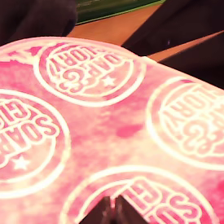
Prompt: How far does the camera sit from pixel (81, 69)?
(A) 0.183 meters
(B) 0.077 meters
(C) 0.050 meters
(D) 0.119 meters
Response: (A) 0.183 meters

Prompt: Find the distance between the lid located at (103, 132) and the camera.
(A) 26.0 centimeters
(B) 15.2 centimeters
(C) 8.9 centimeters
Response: (B) 15.2 centimeters

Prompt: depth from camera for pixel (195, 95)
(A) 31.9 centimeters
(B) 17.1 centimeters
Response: (B) 17.1 centimeters

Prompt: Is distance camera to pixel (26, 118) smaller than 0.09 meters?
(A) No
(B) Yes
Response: (A) No

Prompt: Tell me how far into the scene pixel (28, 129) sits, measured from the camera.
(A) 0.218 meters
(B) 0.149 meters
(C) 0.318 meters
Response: (B) 0.149 meters

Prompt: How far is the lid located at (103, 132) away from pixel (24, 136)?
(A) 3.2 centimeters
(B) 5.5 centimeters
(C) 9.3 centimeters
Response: (A) 3.2 centimeters

